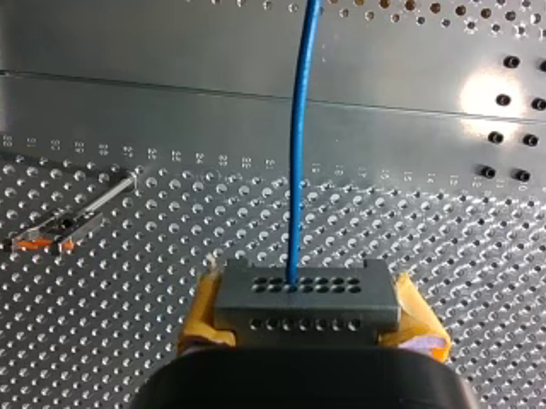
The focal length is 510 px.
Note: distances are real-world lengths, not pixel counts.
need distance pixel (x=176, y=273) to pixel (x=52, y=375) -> The direct distance between pixel (x=176, y=273) and pixel (x=52, y=375) works out to 16.6 cm.
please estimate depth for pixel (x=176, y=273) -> Pixel (x=176, y=273) sits 47.2 cm from the camera.
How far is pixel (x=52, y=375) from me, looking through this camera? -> Pixel (x=52, y=375) is at a depth of 50.6 cm.
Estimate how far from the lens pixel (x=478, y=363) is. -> The depth of pixel (x=478, y=363) is 48.7 cm.
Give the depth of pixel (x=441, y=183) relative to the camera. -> The photo places pixel (x=441, y=183) at a depth of 43.9 cm.
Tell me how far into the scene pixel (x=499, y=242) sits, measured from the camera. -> Looking through the camera, pixel (x=499, y=242) is about 45.4 cm away.
